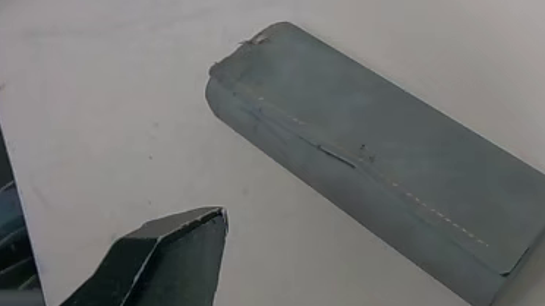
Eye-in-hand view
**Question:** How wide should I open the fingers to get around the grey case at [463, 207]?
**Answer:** Roughly 5.5 cm.

